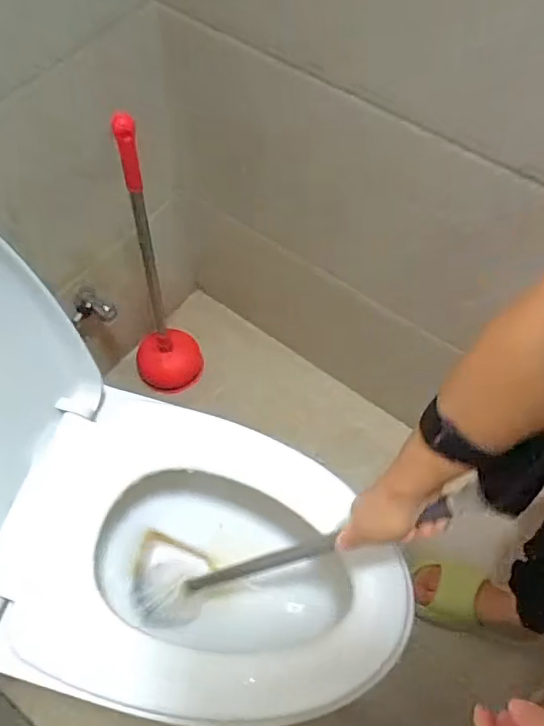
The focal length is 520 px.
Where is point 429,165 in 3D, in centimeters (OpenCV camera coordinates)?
(18.7, -22.7, 67.2)

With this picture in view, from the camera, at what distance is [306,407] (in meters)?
1.078

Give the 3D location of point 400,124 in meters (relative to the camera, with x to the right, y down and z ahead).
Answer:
(0.146, -0.264, 0.650)

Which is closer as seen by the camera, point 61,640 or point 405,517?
point 405,517

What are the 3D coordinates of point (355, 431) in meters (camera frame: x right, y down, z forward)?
(0.168, 0.146, 1.049)

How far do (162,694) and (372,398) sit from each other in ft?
2.411

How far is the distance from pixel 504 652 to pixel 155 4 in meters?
1.093

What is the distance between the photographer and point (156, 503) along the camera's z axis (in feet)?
2.403

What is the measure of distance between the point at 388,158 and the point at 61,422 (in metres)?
0.511

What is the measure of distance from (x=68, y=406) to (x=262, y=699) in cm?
40.1

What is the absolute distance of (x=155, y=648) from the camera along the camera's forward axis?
1.668ft

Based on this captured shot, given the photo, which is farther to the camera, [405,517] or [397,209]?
[397,209]

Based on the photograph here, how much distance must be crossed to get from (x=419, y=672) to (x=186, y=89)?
1.031 m

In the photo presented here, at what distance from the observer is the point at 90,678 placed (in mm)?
479

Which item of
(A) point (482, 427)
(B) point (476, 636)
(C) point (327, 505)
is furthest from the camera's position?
(B) point (476, 636)

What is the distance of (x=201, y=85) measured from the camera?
0.872 m

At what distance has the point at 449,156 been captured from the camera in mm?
657

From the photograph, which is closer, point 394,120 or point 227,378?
point 394,120

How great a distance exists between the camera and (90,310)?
91.0 cm

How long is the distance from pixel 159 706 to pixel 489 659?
61.6 cm

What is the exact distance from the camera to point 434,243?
29.70 inches

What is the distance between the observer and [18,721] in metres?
0.757

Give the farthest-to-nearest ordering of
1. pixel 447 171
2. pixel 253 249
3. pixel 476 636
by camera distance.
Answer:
1. pixel 253 249
2. pixel 476 636
3. pixel 447 171
